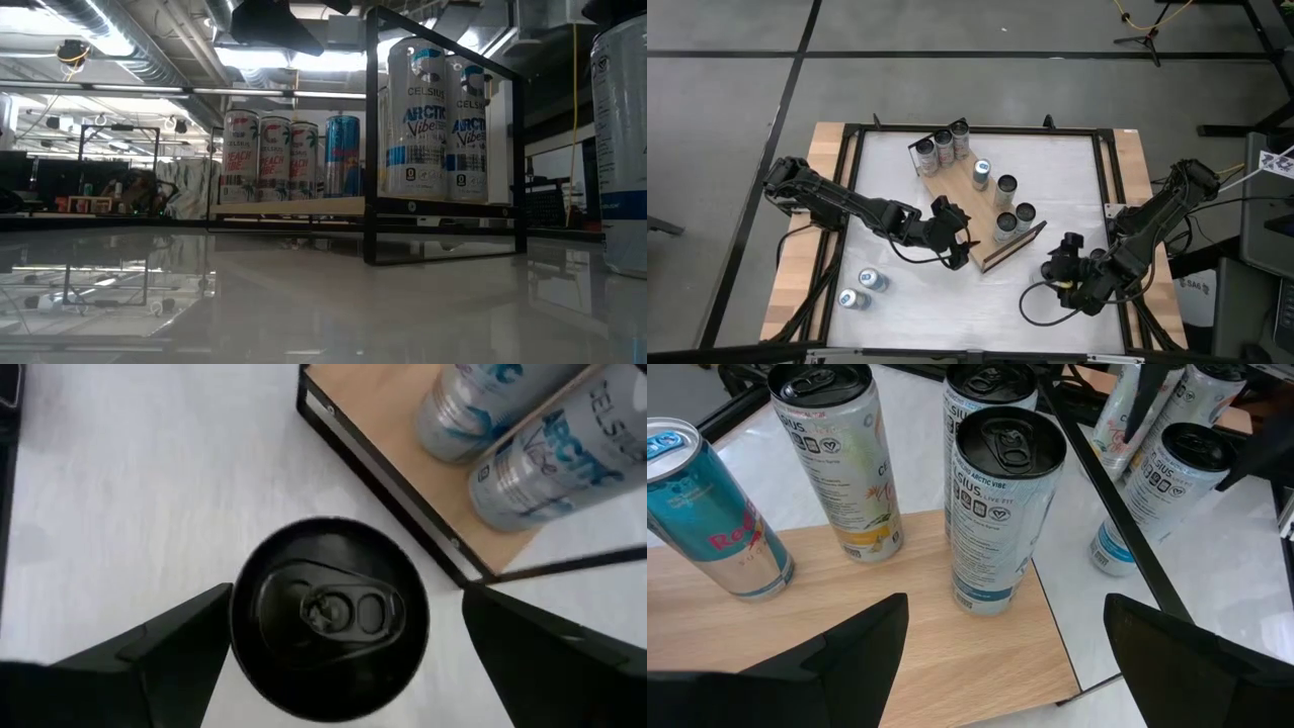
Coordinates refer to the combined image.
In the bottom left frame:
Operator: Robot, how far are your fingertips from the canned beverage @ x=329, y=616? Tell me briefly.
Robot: Straight-line range from the fingertips to the canned beverage @ x=329, y=616: 0.024 m.
